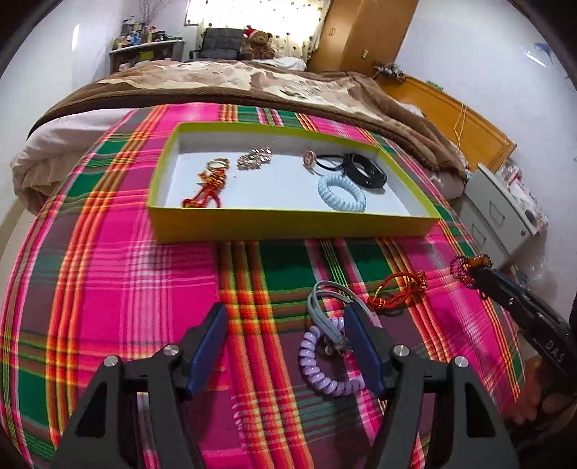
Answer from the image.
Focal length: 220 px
In this image, the depth of the spot at (145, 403) is roughly 7.6 cm.
Of the spot at (365, 105) and the spot at (382, 206), the shallower in depth is the spot at (382, 206).
The Euclidean distance from the spot at (291, 161) to the spot at (365, 105) measures 126.4 cm.
From the viewpoint of this photo, the spot at (291, 161) is 24.3 cm away.
In the comparison between the spot at (369, 185) and the spot at (217, 292), the closer to the camera is the spot at (217, 292).
The distance from the camera to the spot at (103, 279) comes out to 10.9 cm.
The spot at (145, 403) and the spot at (103, 279) are 8.3 cm apart.
